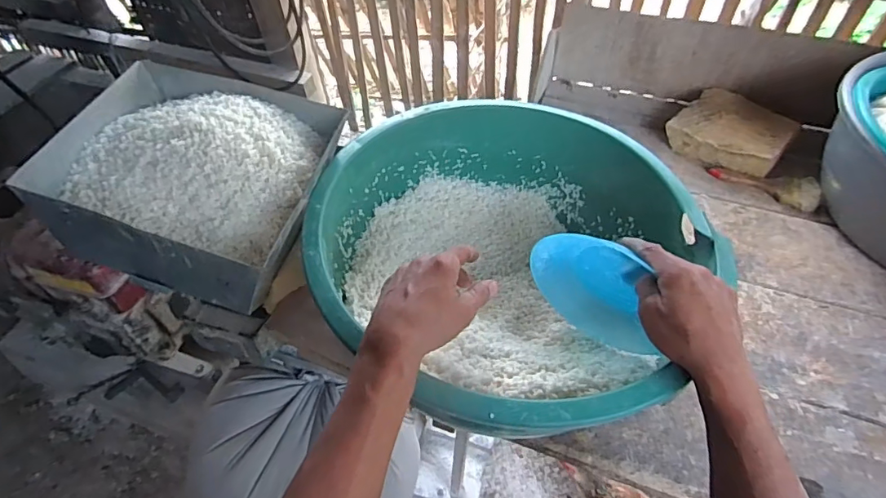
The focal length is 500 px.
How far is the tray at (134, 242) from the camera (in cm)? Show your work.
Edge pixels: (8, 178), (278, 271)
Real span: about 31.7 cm
Span in the image = sqrt((278 - 8)^2 + (271 - 178)^2) = 286 px
Distance = focal length * real span / span in the image = 500 * 31.7 / 286 = 55.4 cm
